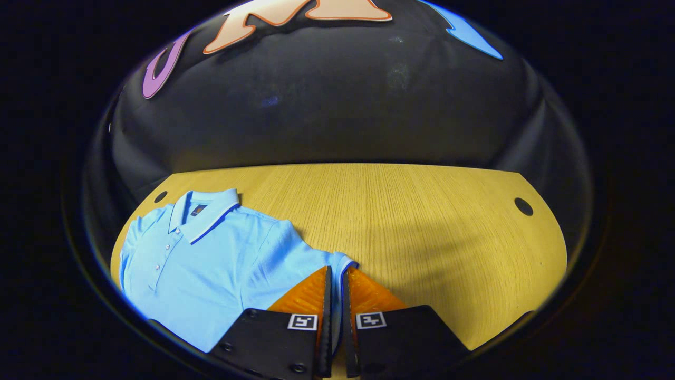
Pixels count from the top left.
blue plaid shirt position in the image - Blue plaid shirt not visible
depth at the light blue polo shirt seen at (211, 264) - 15 centimetres
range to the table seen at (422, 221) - 18 centimetres
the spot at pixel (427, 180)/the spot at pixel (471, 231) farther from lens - The spot at pixel (427, 180)
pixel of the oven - Not visible
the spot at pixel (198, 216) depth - 20 centimetres
